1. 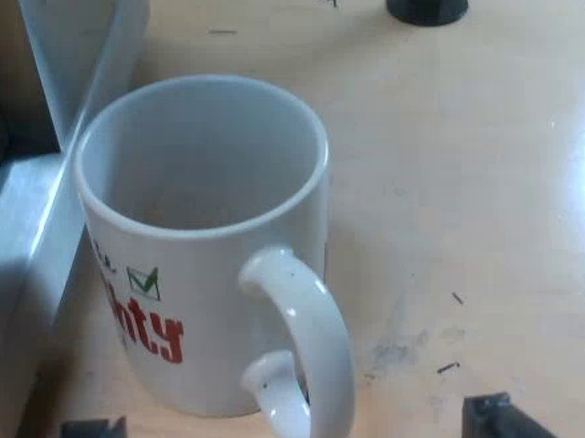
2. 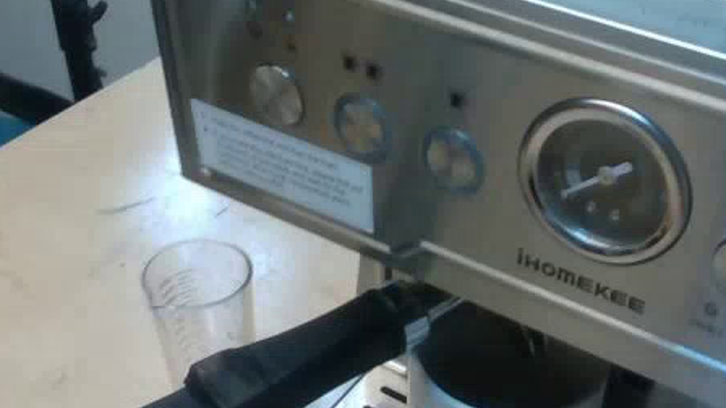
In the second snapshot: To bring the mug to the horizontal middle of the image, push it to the left.
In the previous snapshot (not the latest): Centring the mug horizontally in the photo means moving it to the right.
